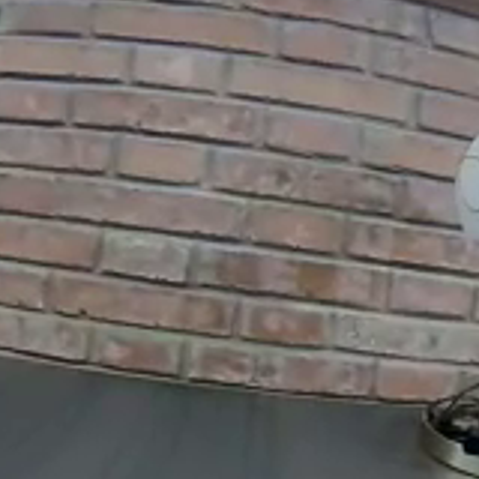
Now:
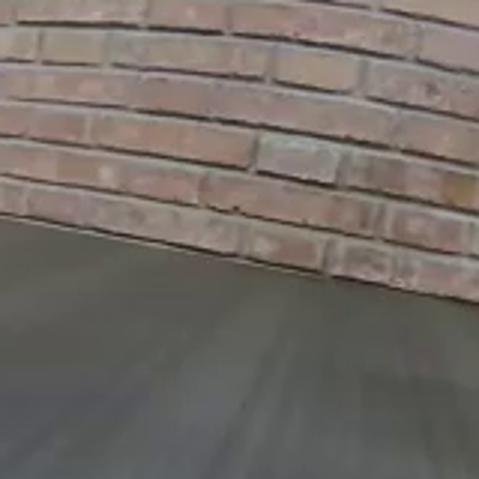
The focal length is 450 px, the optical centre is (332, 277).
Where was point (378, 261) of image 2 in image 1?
[237, 361]
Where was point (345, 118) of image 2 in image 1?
[193, 211]
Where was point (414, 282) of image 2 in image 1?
[277, 380]
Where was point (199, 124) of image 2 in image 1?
[40, 222]
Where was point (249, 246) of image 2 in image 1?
[99, 352]
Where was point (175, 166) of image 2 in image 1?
[17, 267]
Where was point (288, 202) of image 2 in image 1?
[137, 303]
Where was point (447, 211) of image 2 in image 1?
[306, 303]
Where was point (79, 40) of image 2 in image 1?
out of view
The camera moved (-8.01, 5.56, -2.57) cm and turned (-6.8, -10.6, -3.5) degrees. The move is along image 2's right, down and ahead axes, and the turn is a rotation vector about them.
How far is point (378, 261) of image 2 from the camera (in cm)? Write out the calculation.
Match in image 1: (237, 361)
Lens distortion: small
Corrected for the turn = (237, 361) rotated by (6.8, 10.6, 3.5) degrees = (319, 302)
Disparity in x = 319 - 378 = -59 px
Pixels from centre = 319 - 332 = -13 px
Depth = (focal length · move right - pixels from centre · move ahead) / disparity = (450 · (-8.01) - (-13) · (-2.57)) / (-59) = (-3604.5 - 33.41) / (-59) = -3637.91 / (-59) = 61.7 cm
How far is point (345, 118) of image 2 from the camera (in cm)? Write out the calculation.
Match in image 1: (193, 211)
Lens distortion: too large to triangulate
Estimated depth ≈ 56.8 cm
